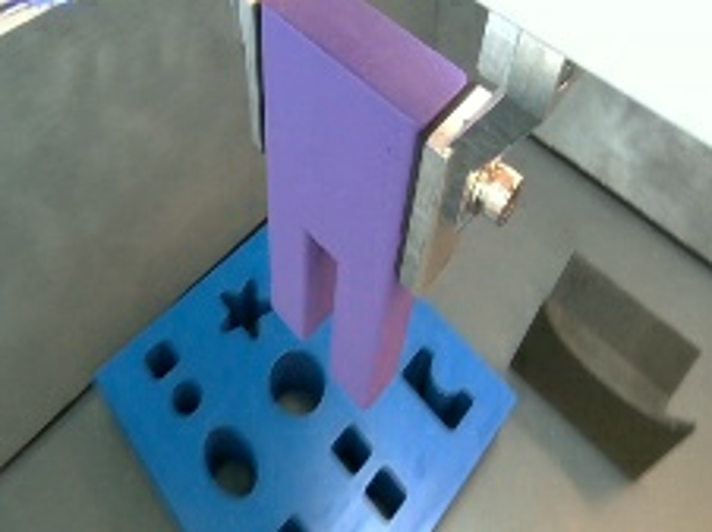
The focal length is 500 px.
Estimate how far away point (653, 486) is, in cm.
39.9
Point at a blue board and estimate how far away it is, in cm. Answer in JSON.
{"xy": [304, 505], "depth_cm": 33.1}
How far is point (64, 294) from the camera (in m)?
0.395
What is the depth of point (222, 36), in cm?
46.9
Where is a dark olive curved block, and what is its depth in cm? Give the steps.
Pixel: (612, 347)
Edge pixels: (564, 416), (656, 317)
Apparent size = √((656 − 564)² + (416 − 317)²) = 135 px
Real size ≈ 11.7 cm
Distance from the camera = focal length × real size / apparent size = 500 × 11.7 / 135 = 43.3 cm
